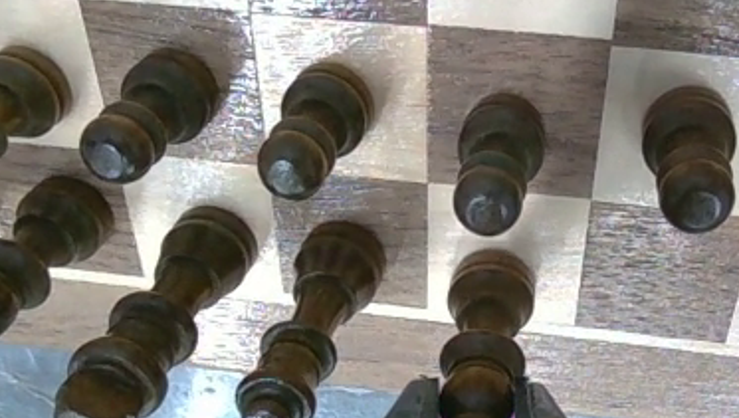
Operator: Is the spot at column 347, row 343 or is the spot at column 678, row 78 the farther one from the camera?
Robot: The spot at column 347, row 343.
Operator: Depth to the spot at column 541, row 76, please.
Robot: 14.5 cm.
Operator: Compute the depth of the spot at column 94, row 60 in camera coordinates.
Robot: 16.5 cm.
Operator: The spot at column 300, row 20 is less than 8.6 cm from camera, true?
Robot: No.
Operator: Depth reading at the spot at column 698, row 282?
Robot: 15.7 cm.
